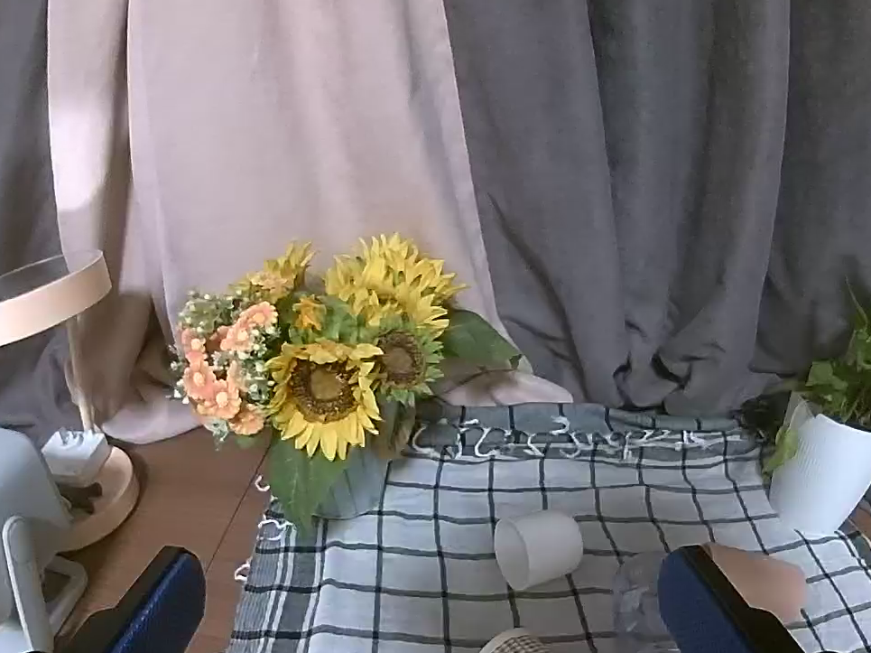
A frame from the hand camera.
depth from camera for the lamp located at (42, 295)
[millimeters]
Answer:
389 mm
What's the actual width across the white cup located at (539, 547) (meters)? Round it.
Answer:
0.08 m
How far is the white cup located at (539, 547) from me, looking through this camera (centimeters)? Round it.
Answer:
46 cm
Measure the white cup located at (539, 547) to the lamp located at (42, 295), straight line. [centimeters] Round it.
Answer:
49 cm
